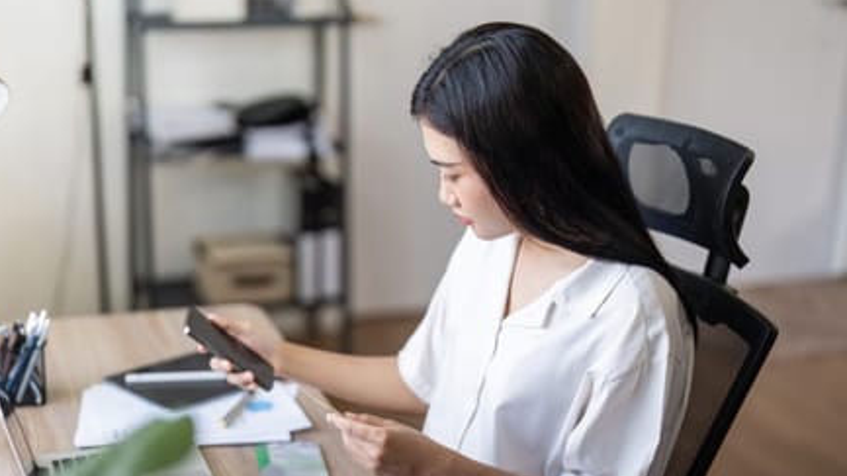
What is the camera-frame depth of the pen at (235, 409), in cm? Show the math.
Opposite edges: (251, 390), (222, 426)
Actual size across the line of sight ~ 6.6 cm
Size in the image = sqrt((251 - 222)**2 + (426 - 390)**2) = 46 px
Focal length ~ 1230 px
Depth = focal length * actual size / size in the image = 1230 * 6.6 / 46 = 176.5 cm
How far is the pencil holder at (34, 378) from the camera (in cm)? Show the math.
Opposite edges: (41, 348), (41, 405)
Actual size across the line of sight ~ 8.3 cm
Size in the image = 405 - 348 = 57 px
Depth = focal length * actual size / size in the image = 1230 * 8.3 / 57 = 179.1 cm
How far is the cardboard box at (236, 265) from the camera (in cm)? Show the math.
Opposite edges: (194, 268), (293, 268)
Actual size across the line of sight ~ 28.2 cm
Size in the image = 293 - 194 = 99 px
Depth = focal length * actual size / size in the image = 1230 * 28.2 / 99 = 350.4 cm
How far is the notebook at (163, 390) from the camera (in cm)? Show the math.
Opposite edges: (106, 379), (237, 388)
Actual size across the line of sight ~ 19.6 cm
Size in the image = sqrt((237 - 106)**2 + (388 - 379)**2) = 131 px
Depth = focal length * actual size / size in the image = 1230 * 19.6 / 131 = 184.0 cm
